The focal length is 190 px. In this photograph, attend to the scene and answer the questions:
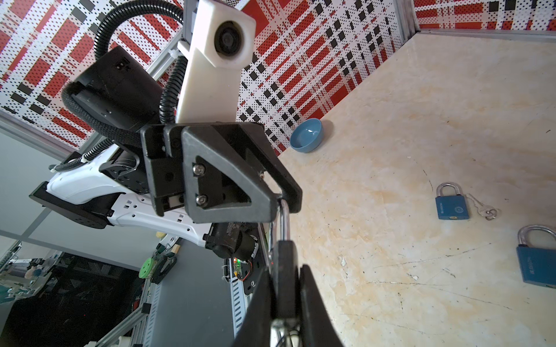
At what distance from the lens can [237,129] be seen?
156mm

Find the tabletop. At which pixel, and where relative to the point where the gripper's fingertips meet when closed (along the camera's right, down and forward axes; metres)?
[421, 150], offset (0.294, -0.088, 0.313)

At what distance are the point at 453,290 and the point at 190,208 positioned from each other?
0.362m

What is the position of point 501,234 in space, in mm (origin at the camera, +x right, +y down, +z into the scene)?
(312, 86, 275)

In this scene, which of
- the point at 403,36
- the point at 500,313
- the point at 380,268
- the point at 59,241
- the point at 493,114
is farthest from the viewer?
the point at 59,241

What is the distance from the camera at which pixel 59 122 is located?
0.531 meters

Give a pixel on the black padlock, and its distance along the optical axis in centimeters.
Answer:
(284, 264), 8.2 centimeters

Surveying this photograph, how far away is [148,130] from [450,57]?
66.8 centimetres

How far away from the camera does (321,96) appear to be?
707 mm

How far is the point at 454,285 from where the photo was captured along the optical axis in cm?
27.7

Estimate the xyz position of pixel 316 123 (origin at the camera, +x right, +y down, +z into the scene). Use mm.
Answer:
(110, -137, 613)

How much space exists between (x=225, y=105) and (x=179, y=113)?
0.115ft

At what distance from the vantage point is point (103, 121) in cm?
17.4

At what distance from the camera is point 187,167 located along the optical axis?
13.1cm

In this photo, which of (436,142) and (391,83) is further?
(391,83)

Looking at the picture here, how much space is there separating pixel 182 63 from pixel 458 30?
75.1 centimetres

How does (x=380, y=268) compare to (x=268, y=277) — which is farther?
(x=380, y=268)

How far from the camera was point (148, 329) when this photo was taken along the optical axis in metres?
0.623

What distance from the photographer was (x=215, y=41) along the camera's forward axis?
0.403ft
